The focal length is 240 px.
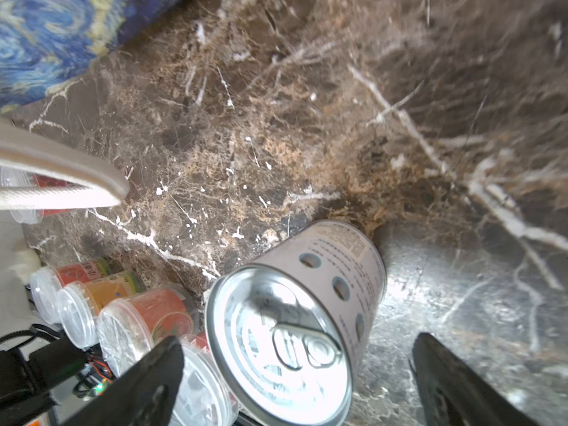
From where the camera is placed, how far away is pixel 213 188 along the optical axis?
22.1cm

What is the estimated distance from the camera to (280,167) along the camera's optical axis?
18.1 centimetres

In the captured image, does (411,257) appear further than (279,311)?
Yes

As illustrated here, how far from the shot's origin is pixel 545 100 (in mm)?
101

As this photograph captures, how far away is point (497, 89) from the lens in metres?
0.11

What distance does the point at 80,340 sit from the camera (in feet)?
0.92

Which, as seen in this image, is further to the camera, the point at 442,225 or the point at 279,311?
the point at 442,225

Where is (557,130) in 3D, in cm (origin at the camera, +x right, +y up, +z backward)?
(12.5, 3.5, -10.1)

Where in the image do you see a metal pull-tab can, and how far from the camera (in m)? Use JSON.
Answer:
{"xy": [289, 317], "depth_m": 0.097}

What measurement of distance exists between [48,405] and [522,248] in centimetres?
62.2

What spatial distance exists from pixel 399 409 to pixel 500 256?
0.12 m

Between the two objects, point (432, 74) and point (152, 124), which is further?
point (152, 124)

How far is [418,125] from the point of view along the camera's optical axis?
129 millimetres

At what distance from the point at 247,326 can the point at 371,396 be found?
5.14 inches

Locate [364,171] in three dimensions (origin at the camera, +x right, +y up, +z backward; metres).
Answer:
(0.052, 0.025, -0.149)

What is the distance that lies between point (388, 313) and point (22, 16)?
26.9 centimetres

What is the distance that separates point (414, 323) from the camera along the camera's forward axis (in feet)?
0.49

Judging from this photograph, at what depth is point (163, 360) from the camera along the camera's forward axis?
0.08 m
